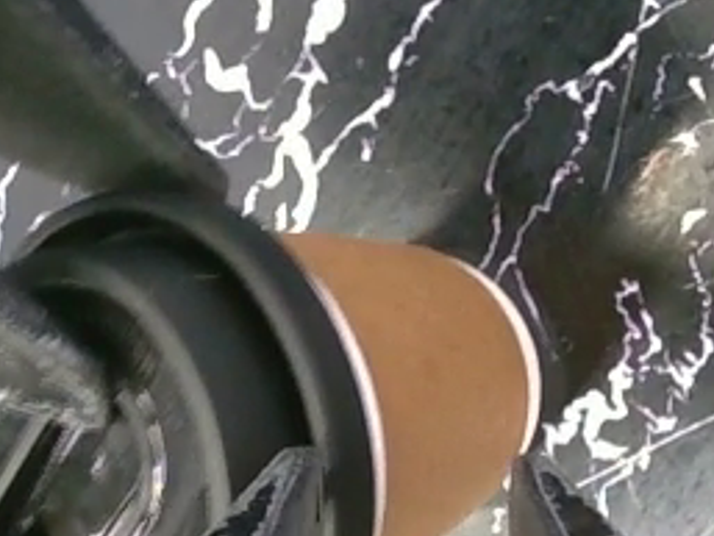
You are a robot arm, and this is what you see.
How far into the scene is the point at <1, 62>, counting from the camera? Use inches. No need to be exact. It's 7 in away.
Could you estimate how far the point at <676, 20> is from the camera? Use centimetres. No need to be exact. Somewhere near 22 cm.
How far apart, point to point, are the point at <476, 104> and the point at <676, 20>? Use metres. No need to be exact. Roughly 0.05 m.
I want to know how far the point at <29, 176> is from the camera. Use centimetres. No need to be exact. It's roughly 33 cm from the lens.
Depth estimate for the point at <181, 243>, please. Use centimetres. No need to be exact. Around 17 cm.
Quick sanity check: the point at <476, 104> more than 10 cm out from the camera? yep
